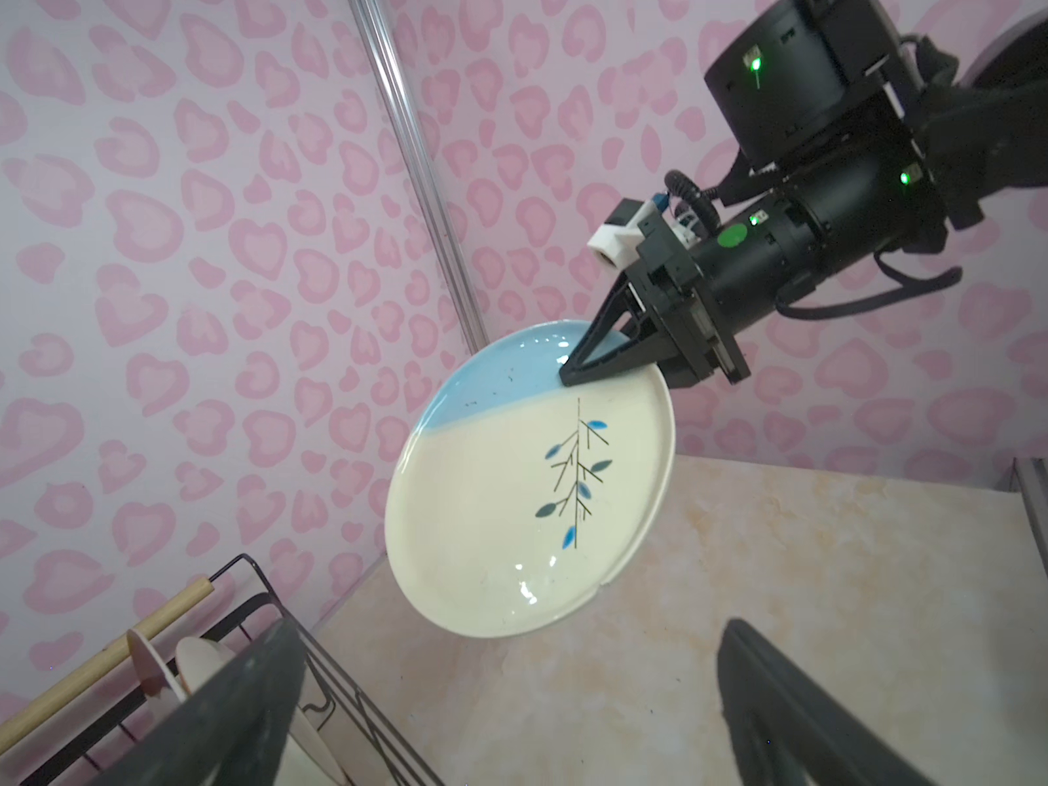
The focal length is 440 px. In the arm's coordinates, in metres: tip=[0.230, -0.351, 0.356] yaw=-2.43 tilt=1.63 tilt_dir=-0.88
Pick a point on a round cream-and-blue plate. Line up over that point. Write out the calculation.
Round cream-and-blue plate: pixel (532, 473)
Going straight down, the gripper lands: below the picture
Offset right in the picture ≈ -0.001 m
Offset up in the picture ≈ 0.173 m
Picture right, in the arm's axes = (cos(yaw), sin(yaw)) = (cos(-2.43), sin(-2.43)) = (-0.757, -0.653)
Picture up, in the arm's axes = (-sin(yaw), cos(yaw)) = (0.653, -0.757)
Move = offset right × picture right + offset up × picture up = -0.001 × (-0.757, -0.653) + 0.173 × (0.653, -0.757) = (0.114, -0.130) m
Goal = tip + move = (0.230, -0.351) + (0.114, -0.130) = (0.344, -0.481) m
Distance to move = √(0.114² + (-0.130)²) = 0.173 m
Already lined up (within 0.02 m)? 0.173 ≥ 0.02, so no
